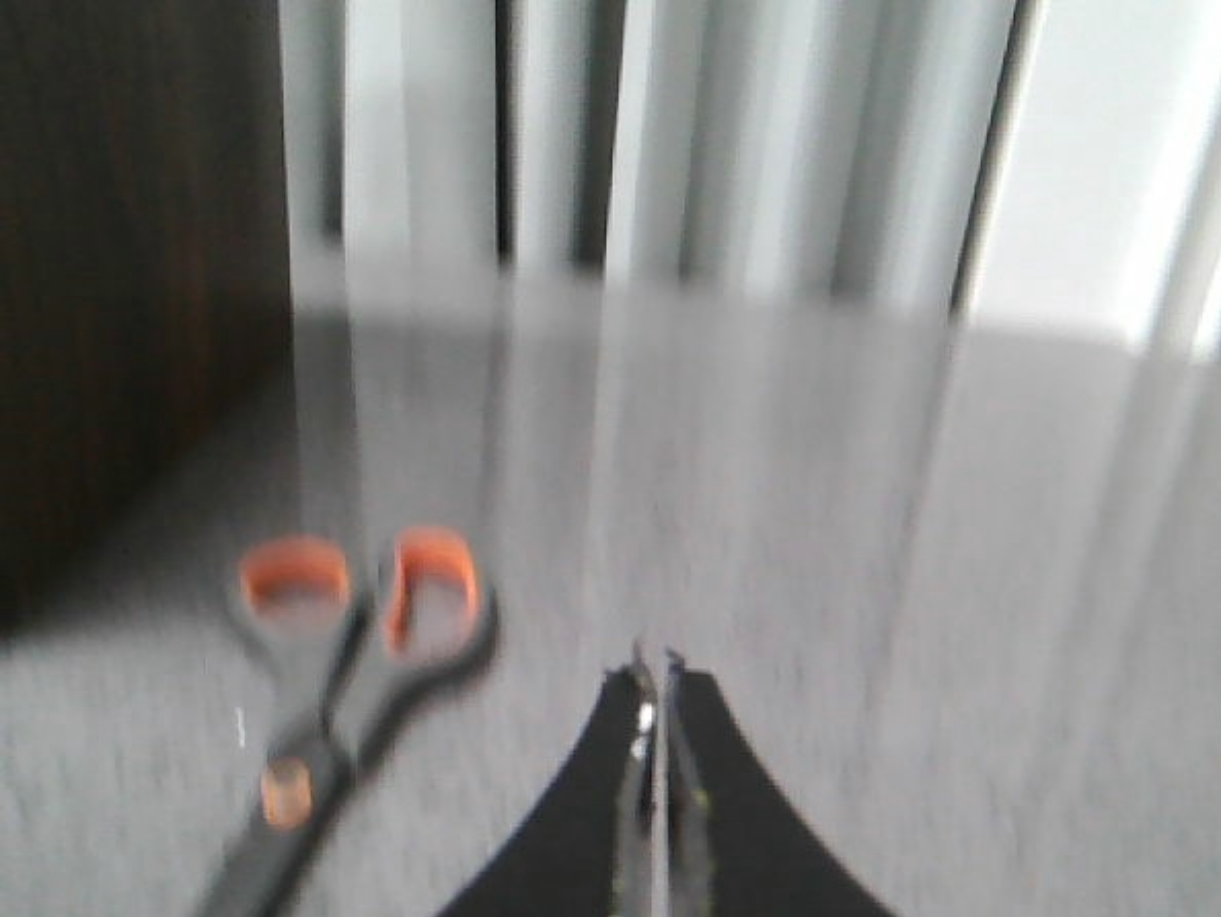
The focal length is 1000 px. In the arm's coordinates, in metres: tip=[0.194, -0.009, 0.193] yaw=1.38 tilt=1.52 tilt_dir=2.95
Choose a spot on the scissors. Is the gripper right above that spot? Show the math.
Scissors: pixel (340, 681)
Spot straight below the gripper: below the picture
Offset right in the picture: about -0.070 m
Offset up in the picture: about 0.100 m
Picture right, in the arm's axes = (cos(yaw), sin(yaw)) = (cos(1.38), sin(1.38)) = (0.190, 0.982)
Picture up, in the arm's axes = (-sin(yaw), cos(yaw)) = (-0.982, 0.190)
Move = offset right * picture right + offset up * picture up = -0.070 * (0.190, 0.982) + 0.100 * (-0.982, 0.190) = (-0.112, -0.050) m
Target = tip + move = (0.194, -0.009) + (-0.112, -0.050) = (0.082, -0.059) m
Distance to move = sqrt((-0.112)^2 + (-0.050)^2) = 0.123 m
Lined up (within 0.02 m)? 0.123 >= 0.02, so no
